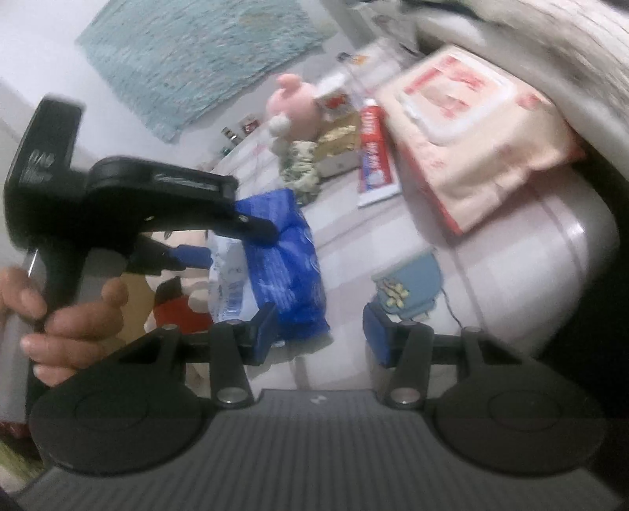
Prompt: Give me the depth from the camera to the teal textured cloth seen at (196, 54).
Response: 4.6 feet

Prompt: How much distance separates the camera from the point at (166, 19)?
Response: 3.9 feet

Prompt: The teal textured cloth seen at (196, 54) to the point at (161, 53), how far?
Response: 0.8 feet

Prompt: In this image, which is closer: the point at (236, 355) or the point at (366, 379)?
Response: the point at (236, 355)

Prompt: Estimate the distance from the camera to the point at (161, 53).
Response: 4.4 feet

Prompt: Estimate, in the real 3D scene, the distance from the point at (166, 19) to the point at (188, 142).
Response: 3.0 feet

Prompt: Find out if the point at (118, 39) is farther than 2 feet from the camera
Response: yep

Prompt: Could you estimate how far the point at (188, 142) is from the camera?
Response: 6.0 feet

